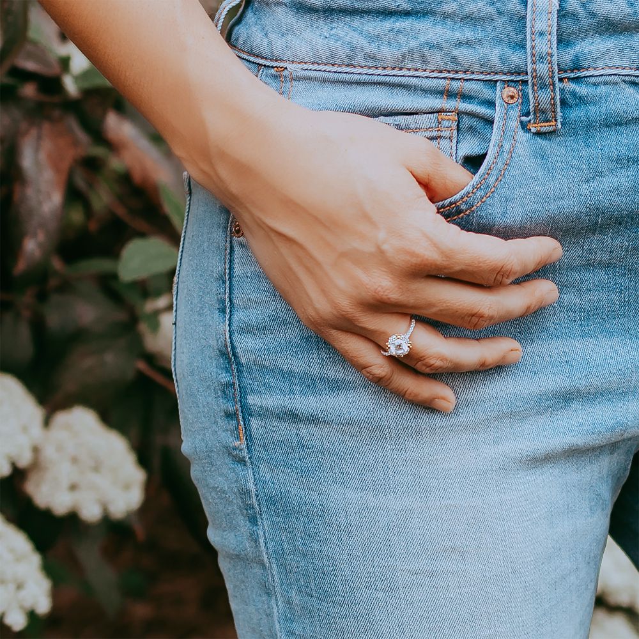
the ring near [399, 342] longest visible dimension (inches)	0.8
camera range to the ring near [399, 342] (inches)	20.4
